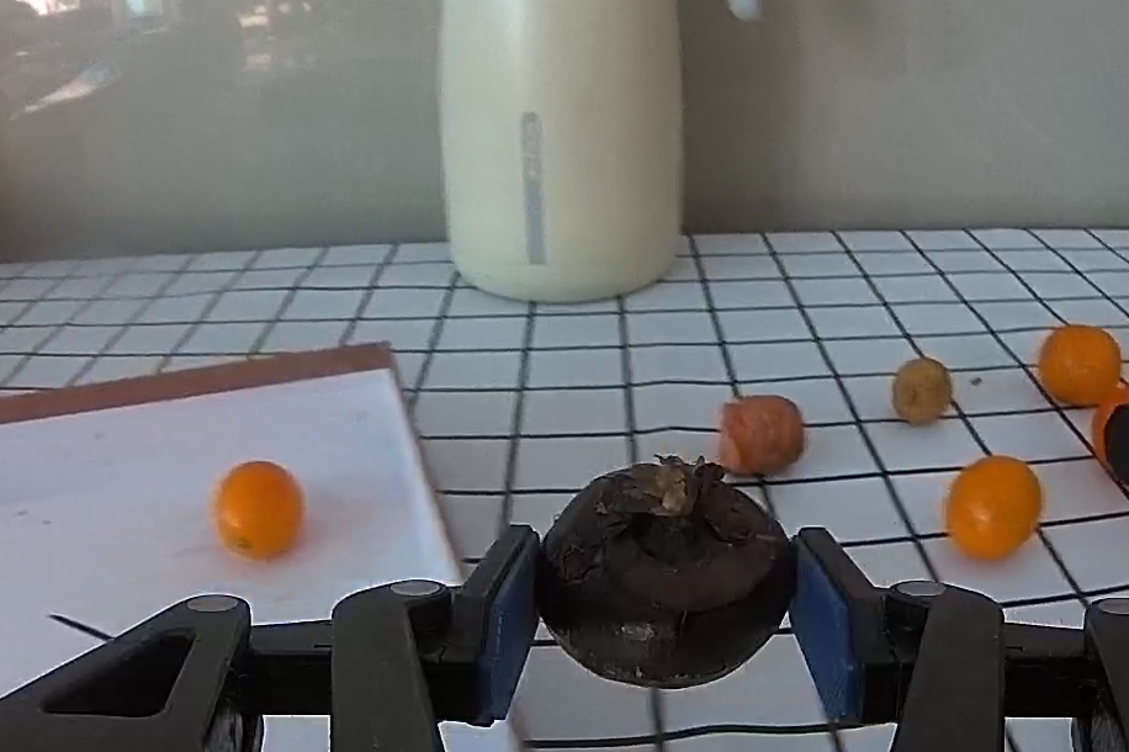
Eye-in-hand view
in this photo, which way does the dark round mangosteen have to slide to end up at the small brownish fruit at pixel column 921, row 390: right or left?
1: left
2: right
2
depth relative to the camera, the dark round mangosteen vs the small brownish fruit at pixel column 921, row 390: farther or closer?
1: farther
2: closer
2
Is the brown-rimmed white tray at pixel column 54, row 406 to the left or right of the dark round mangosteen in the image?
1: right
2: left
2
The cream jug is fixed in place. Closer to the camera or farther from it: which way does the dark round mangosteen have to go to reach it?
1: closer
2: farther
2
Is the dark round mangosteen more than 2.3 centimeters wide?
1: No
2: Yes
2
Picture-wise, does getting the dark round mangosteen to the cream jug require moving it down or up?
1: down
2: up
2
